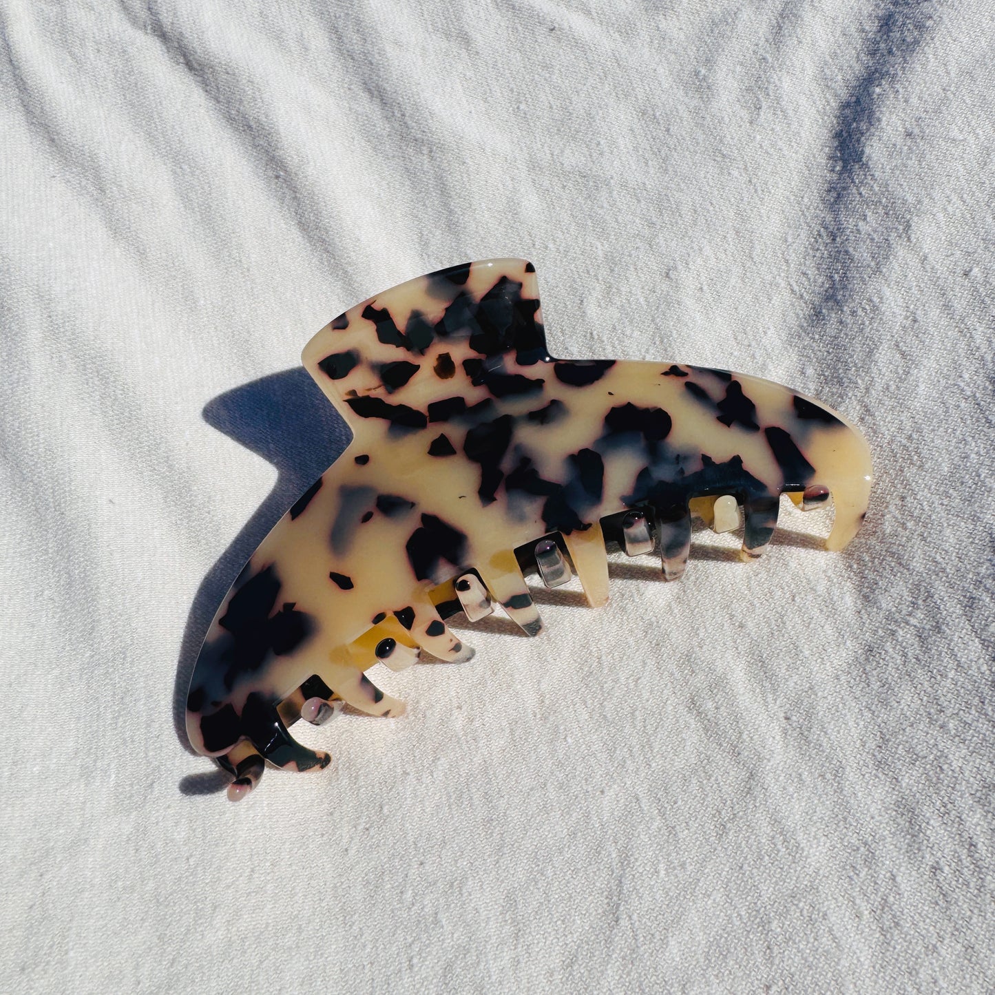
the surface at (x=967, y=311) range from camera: 216 millimetres
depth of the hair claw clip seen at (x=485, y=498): 198 millimetres
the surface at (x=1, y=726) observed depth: 208 millimetres
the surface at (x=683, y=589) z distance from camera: 208 millimetres
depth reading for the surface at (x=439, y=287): 205 millimetres
